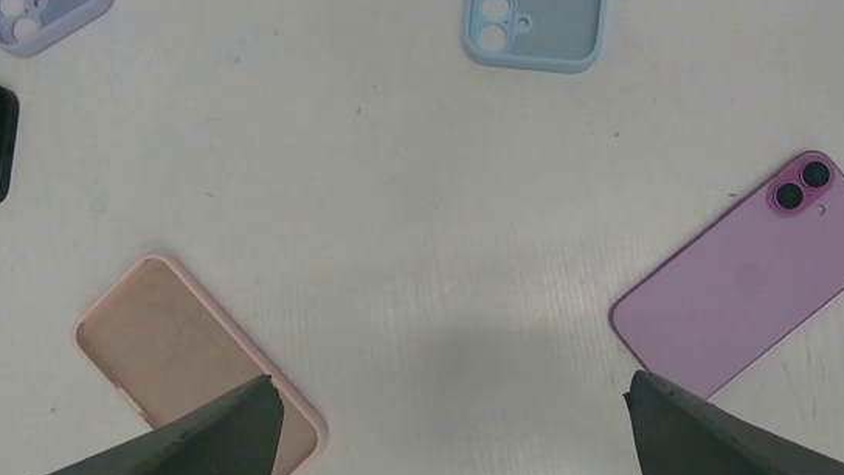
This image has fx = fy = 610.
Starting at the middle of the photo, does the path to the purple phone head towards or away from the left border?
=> Away from.
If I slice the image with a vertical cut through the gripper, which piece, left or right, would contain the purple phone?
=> Right.
